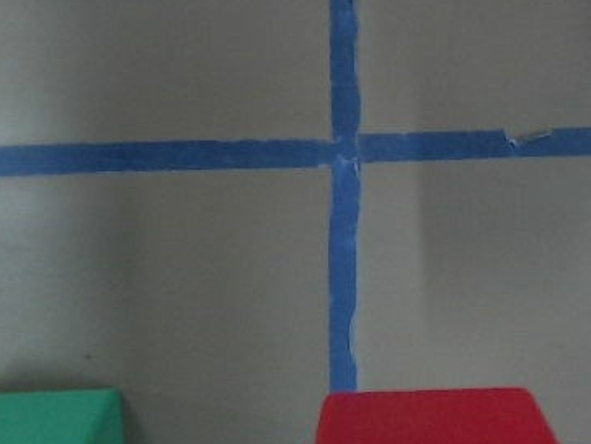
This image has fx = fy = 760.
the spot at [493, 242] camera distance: 10.3 inches
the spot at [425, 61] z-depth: 9.6 inches
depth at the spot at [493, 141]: 9.9 inches
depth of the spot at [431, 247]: 10.3 inches
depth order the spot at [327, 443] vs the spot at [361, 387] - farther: the spot at [361, 387]
